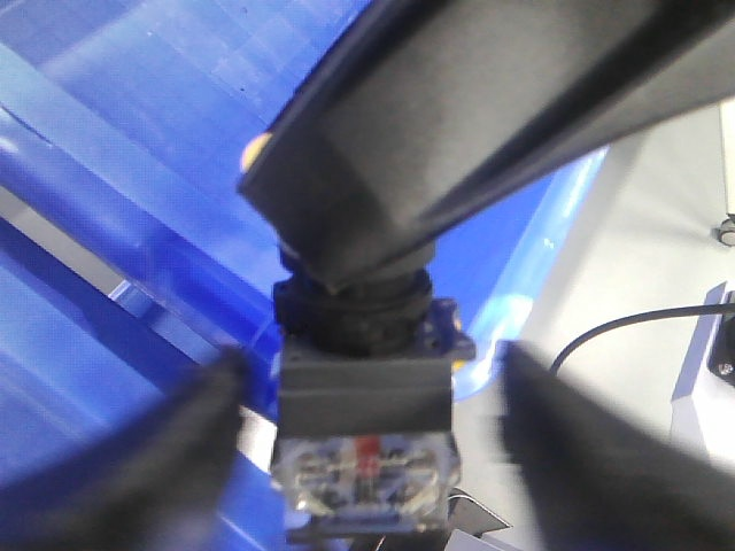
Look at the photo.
Give an estimate of the distance between the surface at (694, 78) and the surface at (448, 134). Answer in inches.
around 1.2 in
The surface at (629, 100) — depth in inches?
around 2.9 in
Looking at this photo, what's the depth of the surface at (311, 355) in inches?
around 4.1 in
